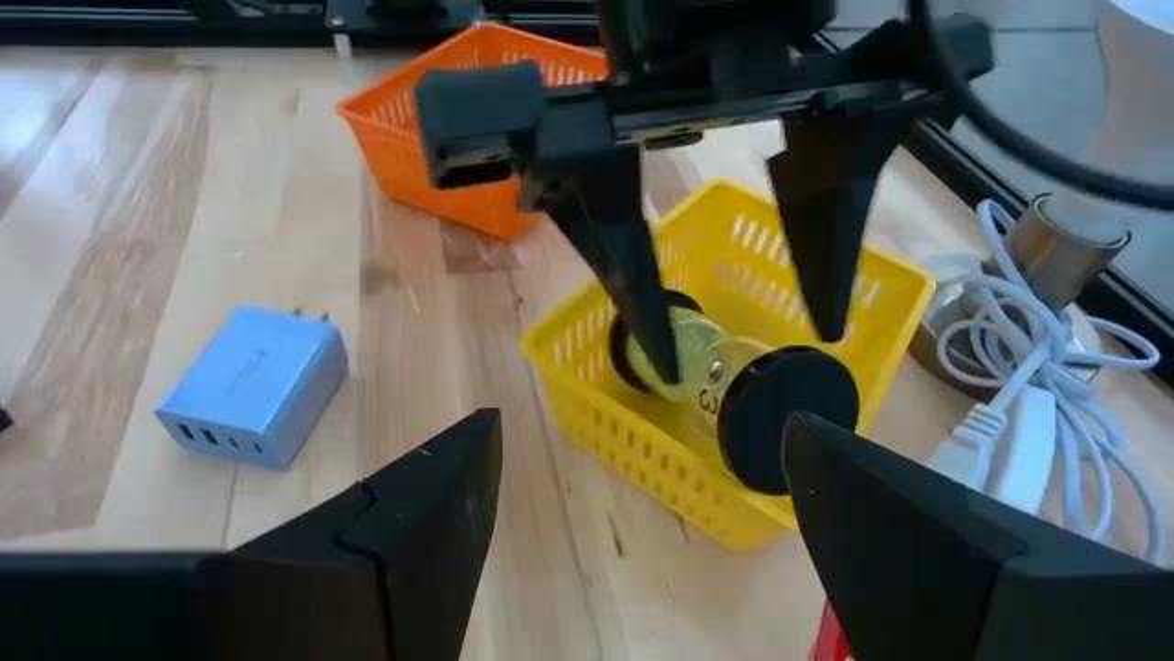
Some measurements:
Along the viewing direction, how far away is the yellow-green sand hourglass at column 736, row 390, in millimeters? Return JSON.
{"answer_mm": 173}
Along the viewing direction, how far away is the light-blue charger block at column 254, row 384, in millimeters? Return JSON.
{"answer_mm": 222}
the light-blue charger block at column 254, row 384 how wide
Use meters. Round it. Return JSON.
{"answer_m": 0.05}
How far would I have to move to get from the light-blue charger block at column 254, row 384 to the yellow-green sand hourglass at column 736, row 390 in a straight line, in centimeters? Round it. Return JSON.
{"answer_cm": 18}
